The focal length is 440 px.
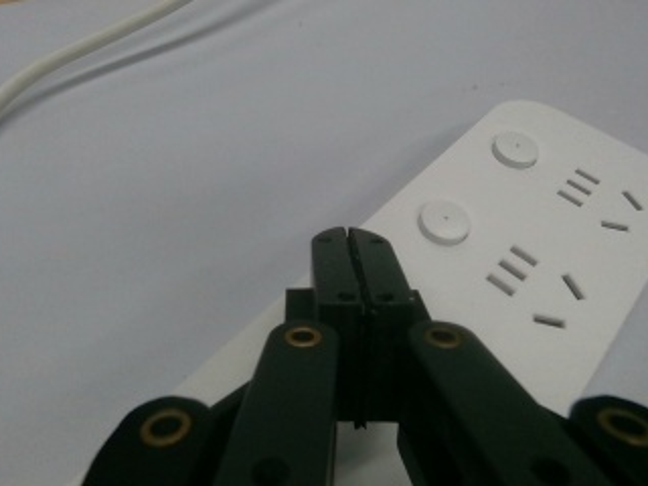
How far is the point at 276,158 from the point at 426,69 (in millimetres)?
97

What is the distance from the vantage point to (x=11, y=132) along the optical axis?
18.0 cm

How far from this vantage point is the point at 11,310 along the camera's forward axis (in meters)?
0.135

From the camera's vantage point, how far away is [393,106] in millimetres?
205

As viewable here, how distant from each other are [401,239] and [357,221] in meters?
0.043

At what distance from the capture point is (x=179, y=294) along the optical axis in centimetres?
14.3

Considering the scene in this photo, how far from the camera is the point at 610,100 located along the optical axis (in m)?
0.216

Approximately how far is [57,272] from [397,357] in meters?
0.124

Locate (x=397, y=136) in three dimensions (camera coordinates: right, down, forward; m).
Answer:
(0.032, -0.046, 0.193)

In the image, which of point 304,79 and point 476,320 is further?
point 304,79

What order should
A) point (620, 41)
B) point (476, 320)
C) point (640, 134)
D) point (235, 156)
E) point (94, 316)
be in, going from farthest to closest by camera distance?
point (620, 41), point (640, 134), point (235, 156), point (94, 316), point (476, 320)

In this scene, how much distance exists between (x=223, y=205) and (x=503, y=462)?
0.136 meters

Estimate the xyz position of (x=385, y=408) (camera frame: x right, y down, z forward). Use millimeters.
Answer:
(11, 29, 79)

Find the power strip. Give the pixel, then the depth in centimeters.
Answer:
(572, 244), 12.7 centimeters

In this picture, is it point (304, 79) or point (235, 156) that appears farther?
point (304, 79)

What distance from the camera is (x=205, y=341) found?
13.5 centimetres

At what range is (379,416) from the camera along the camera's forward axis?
3.10 inches

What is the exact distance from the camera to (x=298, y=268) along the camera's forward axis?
0.152 meters

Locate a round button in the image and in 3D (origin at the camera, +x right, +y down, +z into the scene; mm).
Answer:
[446, 219], at (35, -7, 127)
